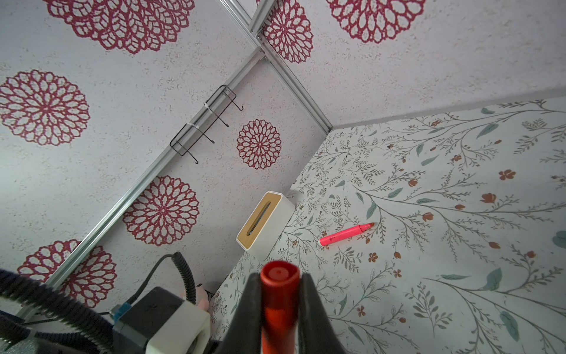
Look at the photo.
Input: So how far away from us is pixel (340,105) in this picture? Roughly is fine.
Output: approximately 682 mm
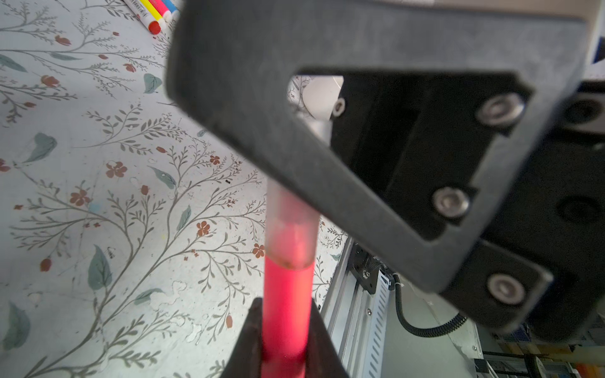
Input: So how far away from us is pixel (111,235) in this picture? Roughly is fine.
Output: approximately 180 mm
